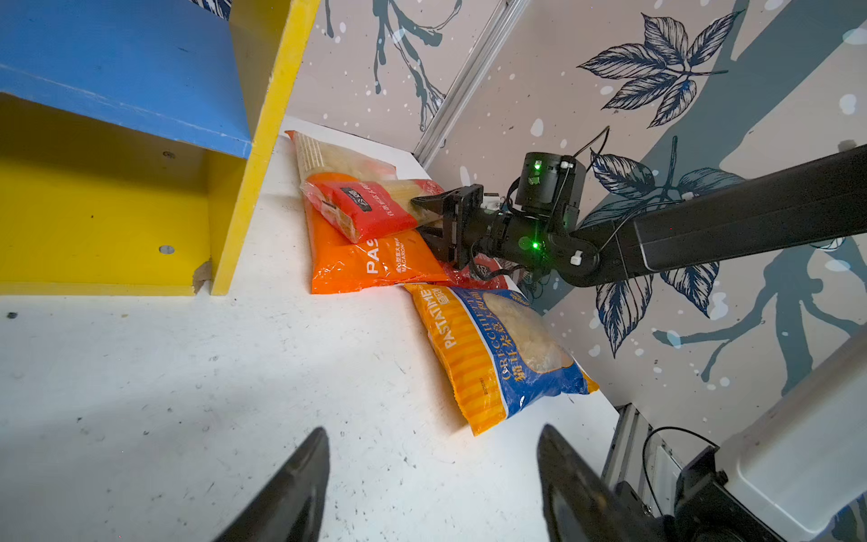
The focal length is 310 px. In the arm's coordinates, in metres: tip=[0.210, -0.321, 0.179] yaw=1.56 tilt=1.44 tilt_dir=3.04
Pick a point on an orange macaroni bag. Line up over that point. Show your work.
Orange macaroni bag: pixel (375, 269)
Spot straight below the gripper: below the picture
Gap right in the picture ~ 0.016 m
Gap up in the picture ~ 0.252 m
Picture right, in the arm's axes = (cos(yaw), sin(yaw)) = (cos(1.56), sin(1.56)) = (0.011, 1.000)
Picture up, in the arm's axes = (-sin(yaw), cos(yaw)) = (-1.000, 0.011)
Move = gap right * picture right + gap up * picture up = 0.016 * (0.011, 1.000) + 0.252 * (-1.000, 0.011) = (-0.252, 0.019) m
New position = tip + move = (0.210, -0.321) + (-0.252, 0.019) = (-0.042, -0.302) m
Length of the move = sqrt((-0.252)**2 + 0.019**2) = 0.253 m
Lined up already (within 0.02 m)? 0.253 >= 0.02, so no
